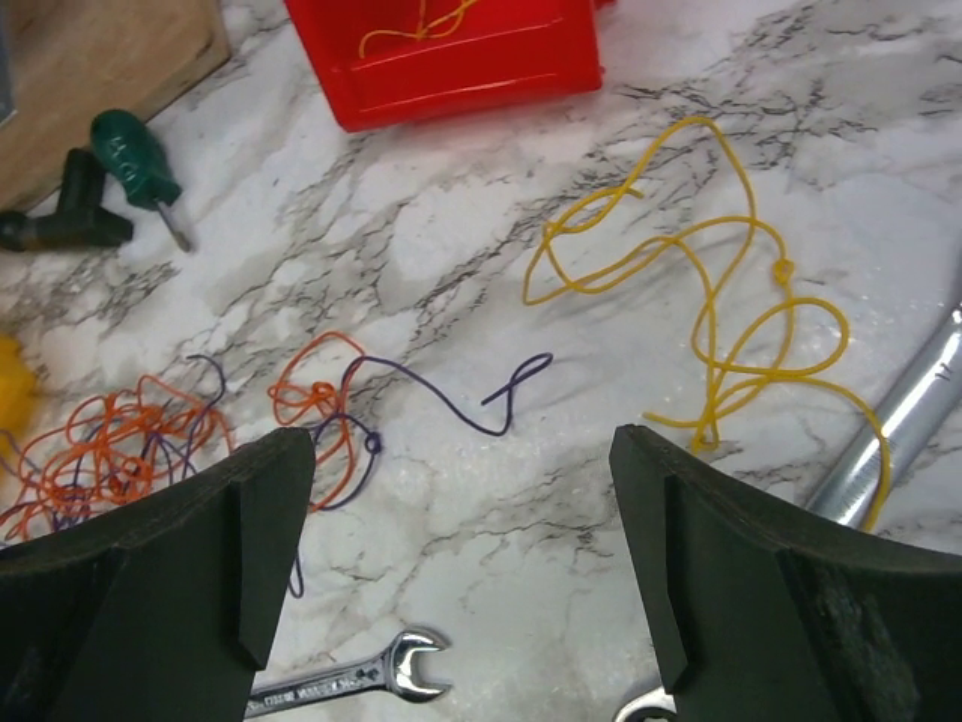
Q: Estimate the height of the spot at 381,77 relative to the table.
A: 40mm
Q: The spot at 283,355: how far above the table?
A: 0mm
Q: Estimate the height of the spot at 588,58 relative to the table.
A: 36mm
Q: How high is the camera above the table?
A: 233mm
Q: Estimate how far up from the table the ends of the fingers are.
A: 97mm
